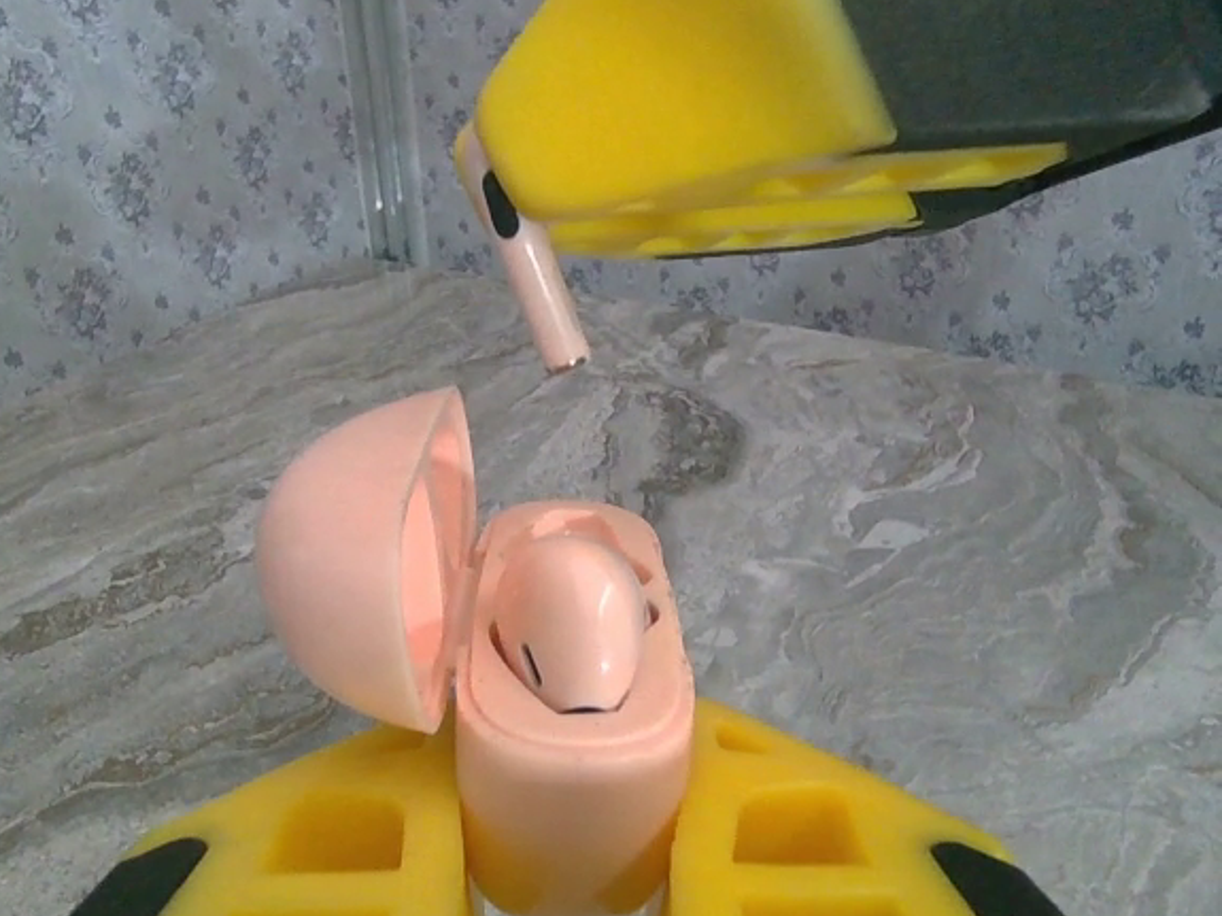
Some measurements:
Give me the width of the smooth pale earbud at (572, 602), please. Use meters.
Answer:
0.012 meters or so.
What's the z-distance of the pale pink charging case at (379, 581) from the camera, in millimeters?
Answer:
I'd say 61 millimeters.
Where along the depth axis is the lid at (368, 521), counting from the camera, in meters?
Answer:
That's 0.065 meters.
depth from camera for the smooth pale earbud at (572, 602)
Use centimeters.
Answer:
About 6.6 centimeters from the camera.
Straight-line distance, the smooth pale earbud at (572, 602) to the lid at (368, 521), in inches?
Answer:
Roughly 0.7 inches.
